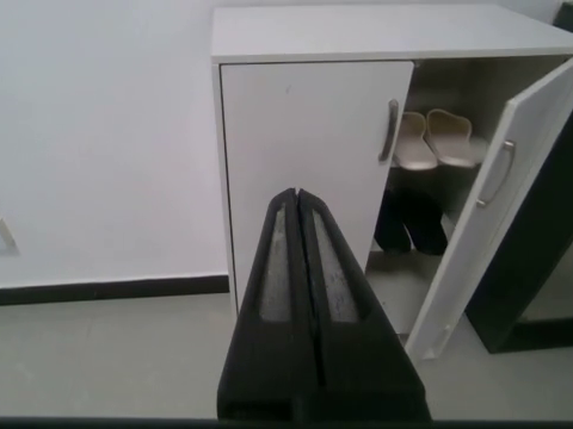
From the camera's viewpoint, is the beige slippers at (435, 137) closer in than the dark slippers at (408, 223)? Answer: Yes.
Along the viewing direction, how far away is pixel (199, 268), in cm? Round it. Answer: Its depth is about 107 centimetres.
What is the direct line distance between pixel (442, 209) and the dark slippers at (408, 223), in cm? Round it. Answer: It comes to 10 centimetres.
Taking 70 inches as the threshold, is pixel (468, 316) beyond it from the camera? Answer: No.
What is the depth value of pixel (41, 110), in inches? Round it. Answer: Maybe 29 inches.
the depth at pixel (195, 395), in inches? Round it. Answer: Depth: 36 inches.
